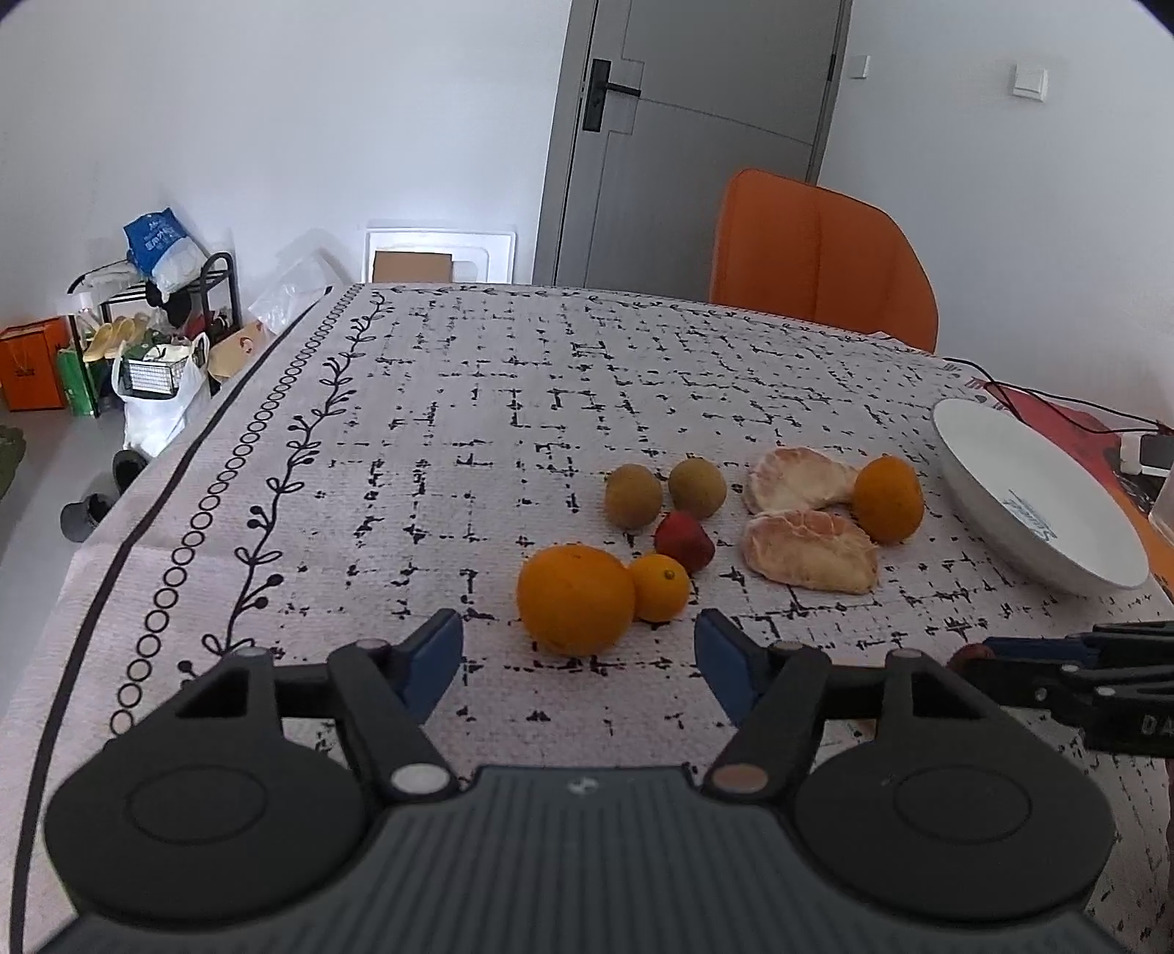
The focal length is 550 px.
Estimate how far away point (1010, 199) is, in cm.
76.5
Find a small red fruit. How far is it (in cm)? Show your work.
Pixel: (684, 541)
Endpoints: (660, 521), (709, 563)
Apparent size = √((709 − 660)² + (563 − 521)²) = 65 px
Actual size ≈ 2.5 cm
Distance from the camera = focal length × actual size ÷ apparent size = 550 × 2.5 ÷ 65 = 21.2 cm
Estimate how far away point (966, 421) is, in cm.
33.0
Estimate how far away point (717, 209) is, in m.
1.521
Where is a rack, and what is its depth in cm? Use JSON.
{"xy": [218, 277], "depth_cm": 129.7}
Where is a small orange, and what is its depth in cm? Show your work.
Pixel: (661, 588)
Endpoints: (656, 554), (666, 622)
Apparent size = √((666 − 656)² + (622 − 554)²) = 69 px
Actual size ≈ 2.5 cm
Distance from the camera = focal length × actual size ÷ apparent size = 550 × 2.5 ÷ 69 = 19.9 cm
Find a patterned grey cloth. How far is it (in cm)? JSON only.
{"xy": [456, 411], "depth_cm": 28.1}
